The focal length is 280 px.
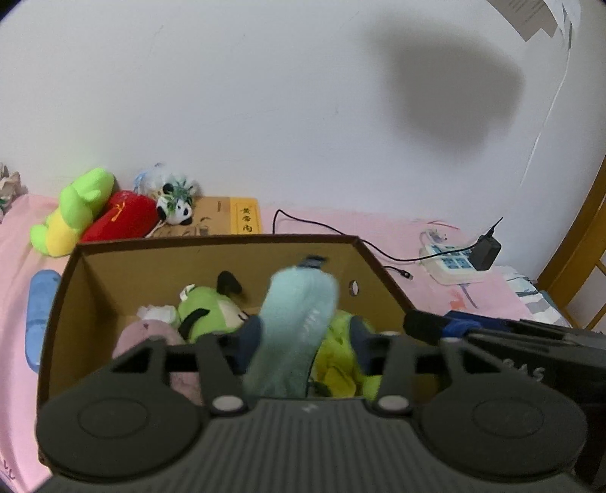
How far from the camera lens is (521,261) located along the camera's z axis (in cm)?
101.4

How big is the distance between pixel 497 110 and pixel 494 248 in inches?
14.47

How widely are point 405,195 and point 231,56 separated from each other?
0.479m

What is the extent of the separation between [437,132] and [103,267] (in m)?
0.642

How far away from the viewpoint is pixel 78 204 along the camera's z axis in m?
0.290

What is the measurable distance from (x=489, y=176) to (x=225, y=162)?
681 millimetres

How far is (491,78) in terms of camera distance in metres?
0.469

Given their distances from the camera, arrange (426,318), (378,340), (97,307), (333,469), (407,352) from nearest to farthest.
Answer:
1. (333,469)
2. (407,352)
3. (378,340)
4. (426,318)
5. (97,307)

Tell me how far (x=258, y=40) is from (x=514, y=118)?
2.170 feet

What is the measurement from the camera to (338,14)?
0.349 metres

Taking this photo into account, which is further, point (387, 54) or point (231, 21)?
point (387, 54)

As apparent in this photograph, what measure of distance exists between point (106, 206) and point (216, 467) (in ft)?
1.620

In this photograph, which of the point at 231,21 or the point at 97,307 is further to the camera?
the point at 231,21

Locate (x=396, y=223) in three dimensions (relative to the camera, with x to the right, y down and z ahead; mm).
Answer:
(196, -65, 635)

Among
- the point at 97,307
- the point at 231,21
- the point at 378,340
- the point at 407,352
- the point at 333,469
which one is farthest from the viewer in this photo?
the point at 231,21

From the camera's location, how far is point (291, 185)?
0.543 meters

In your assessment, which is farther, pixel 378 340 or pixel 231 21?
pixel 231 21

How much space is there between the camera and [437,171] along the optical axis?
1.993 feet

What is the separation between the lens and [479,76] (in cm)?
46.4

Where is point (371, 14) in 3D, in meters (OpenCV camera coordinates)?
(0.104, -0.415, 0.357)

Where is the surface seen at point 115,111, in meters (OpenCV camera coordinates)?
(-0.338, -0.240, 0.352)

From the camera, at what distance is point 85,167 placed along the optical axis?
0.387 meters

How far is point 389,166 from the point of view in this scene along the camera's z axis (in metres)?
0.571
